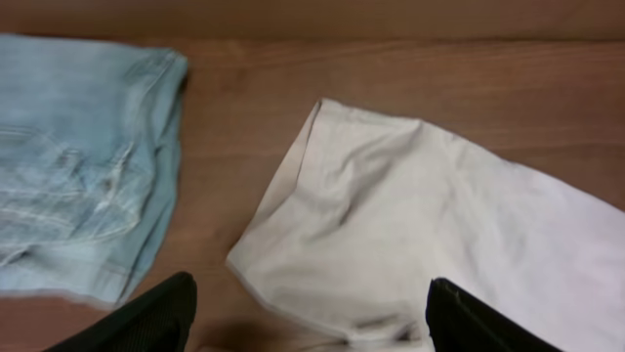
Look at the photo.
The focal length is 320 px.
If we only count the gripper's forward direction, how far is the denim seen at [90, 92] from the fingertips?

27.6 cm

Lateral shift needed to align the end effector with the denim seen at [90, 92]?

Left 24.4 cm

